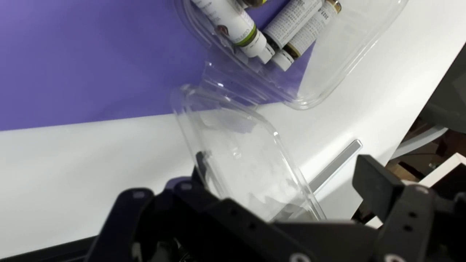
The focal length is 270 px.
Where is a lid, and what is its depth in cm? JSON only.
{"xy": [282, 58], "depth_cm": 25.3}
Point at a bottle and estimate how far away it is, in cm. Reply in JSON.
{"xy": [301, 41], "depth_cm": 24.7}
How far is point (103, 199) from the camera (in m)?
0.279
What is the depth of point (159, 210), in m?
0.109
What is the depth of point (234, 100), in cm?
28.4
